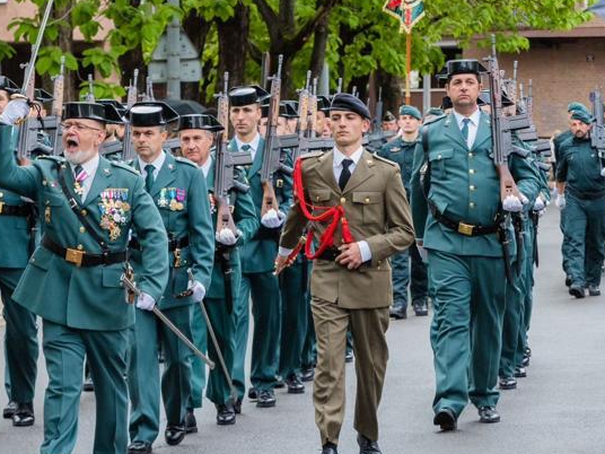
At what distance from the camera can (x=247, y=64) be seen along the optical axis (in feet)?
95.3

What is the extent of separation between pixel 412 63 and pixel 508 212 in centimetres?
2249

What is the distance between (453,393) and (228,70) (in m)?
15.7

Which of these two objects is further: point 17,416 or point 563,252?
point 563,252

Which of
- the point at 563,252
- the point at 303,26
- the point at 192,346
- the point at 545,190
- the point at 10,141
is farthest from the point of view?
the point at 303,26

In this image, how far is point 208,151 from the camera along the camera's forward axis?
12.2 metres

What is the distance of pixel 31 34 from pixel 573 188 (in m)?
6.54

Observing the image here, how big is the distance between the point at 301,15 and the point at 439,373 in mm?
19784

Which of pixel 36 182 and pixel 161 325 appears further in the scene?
pixel 161 325

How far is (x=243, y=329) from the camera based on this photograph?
12325 millimetres

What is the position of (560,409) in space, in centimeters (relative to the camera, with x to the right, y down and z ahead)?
(167, 118, 1214)

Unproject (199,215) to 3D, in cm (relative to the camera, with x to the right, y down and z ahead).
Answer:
(-60, -7, 1090)

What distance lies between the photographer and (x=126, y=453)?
9.89 m

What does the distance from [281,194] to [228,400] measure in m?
3.18

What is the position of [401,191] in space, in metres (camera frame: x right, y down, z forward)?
(0.55, -0.20, 10.40)

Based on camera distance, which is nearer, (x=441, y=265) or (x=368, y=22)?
(x=441, y=265)

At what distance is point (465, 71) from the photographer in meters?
11.8

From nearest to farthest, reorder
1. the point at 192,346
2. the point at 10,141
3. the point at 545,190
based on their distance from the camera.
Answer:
1. the point at 10,141
2. the point at 192,346
3. the point at 545,190

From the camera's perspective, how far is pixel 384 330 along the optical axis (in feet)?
33.5

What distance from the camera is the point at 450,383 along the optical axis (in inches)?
435

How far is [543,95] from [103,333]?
48.8 m

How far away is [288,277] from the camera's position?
1323 centimetres

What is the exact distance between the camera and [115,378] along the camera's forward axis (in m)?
9.37
